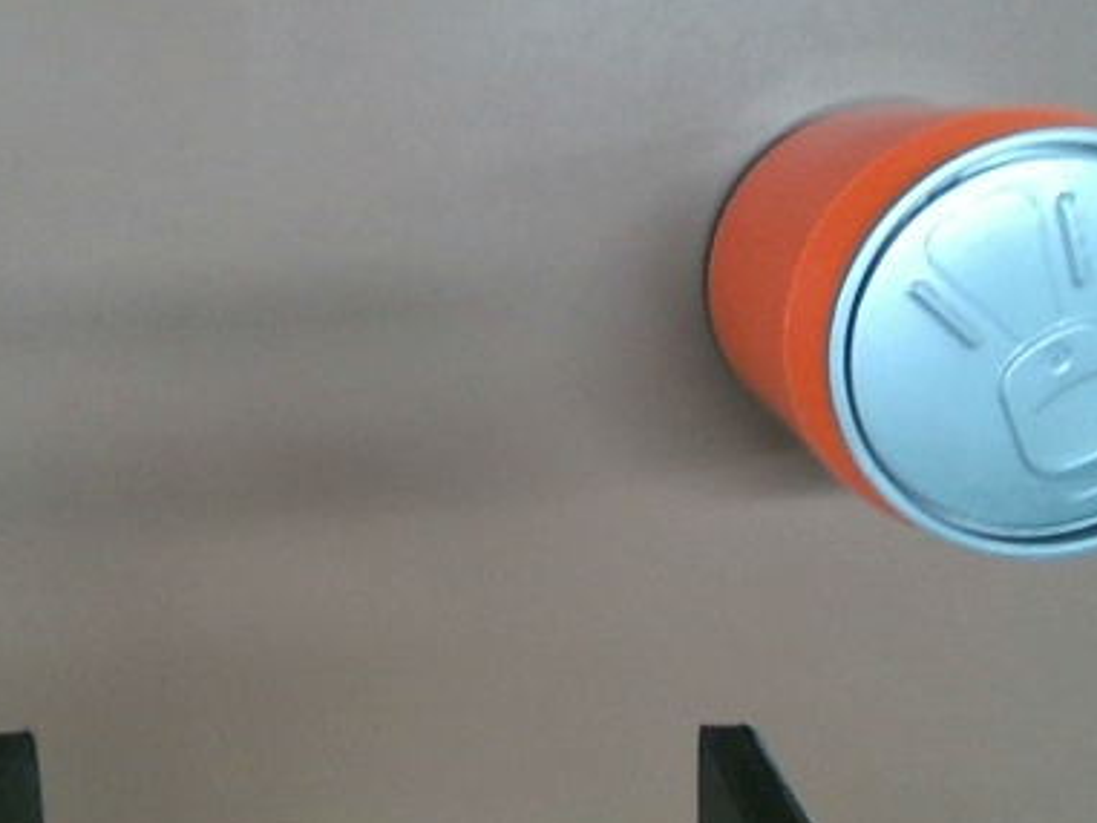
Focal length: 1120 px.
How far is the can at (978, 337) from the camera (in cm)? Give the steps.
Real size: about 16.5 cm
Edges: (901, 516), (1078, 110)
Size in pixels = sqrt((1078 - 901)^2 + (516 - 110)^2) = 443 px
Depth = focal length * real size / size in pixels = 1120 * 16.5 / 443 = 41.7 cm
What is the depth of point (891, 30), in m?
0.587
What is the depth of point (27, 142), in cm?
62.7
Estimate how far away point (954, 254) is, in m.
0.414
